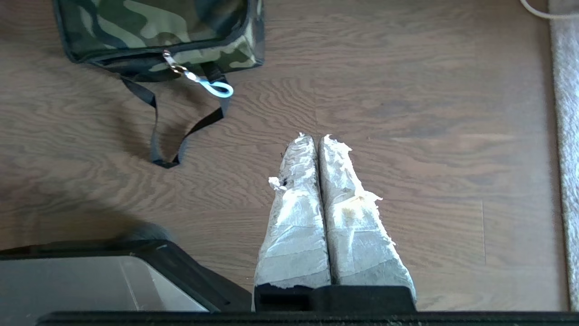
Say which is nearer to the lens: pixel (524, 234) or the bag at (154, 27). the bag at (154, 27)
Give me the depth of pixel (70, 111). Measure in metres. 0.63m
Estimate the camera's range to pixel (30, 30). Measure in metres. 0.64m
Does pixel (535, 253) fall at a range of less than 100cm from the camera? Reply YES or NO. YES
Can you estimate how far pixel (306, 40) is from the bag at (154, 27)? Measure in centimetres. 29cm
